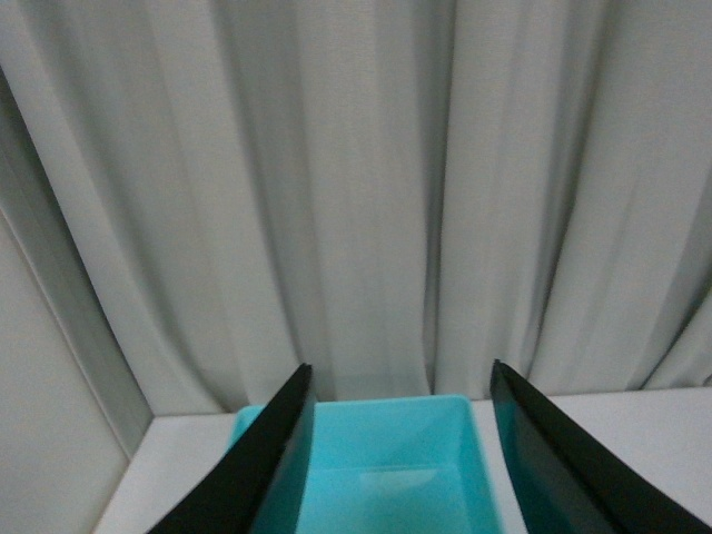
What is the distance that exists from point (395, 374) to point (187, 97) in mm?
359

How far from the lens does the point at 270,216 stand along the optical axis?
0.426 metres

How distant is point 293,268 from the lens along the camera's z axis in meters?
0.456

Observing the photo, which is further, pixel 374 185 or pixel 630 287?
pixel 630 287

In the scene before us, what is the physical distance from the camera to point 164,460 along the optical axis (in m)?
0.543

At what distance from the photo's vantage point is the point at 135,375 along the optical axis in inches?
21.26

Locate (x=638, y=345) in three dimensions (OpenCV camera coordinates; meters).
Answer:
(0.318, 0.081, 0.495)

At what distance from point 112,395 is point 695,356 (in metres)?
0.679

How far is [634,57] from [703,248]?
20.8 cm

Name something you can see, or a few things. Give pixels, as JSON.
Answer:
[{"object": "teal bin", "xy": [384, 417]}]

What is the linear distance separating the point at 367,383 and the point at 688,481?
351mm

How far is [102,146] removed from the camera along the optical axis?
0.398 meters

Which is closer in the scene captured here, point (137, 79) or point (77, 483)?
point (137, 79)

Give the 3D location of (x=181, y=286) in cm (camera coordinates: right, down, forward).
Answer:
(-18.4, 1.4, 47.0)

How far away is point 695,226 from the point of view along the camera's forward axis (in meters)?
0.412

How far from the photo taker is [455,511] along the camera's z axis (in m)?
0.452

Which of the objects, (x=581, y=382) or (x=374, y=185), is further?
(x=581, y=382)

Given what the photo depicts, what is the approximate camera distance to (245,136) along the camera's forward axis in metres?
0.380
